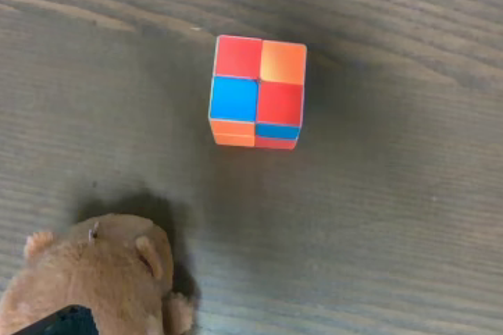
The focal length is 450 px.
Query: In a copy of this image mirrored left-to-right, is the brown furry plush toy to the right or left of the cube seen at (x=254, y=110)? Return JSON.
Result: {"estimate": "right"}
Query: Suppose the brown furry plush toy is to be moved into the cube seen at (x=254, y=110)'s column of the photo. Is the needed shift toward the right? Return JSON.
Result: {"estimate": "yes"}
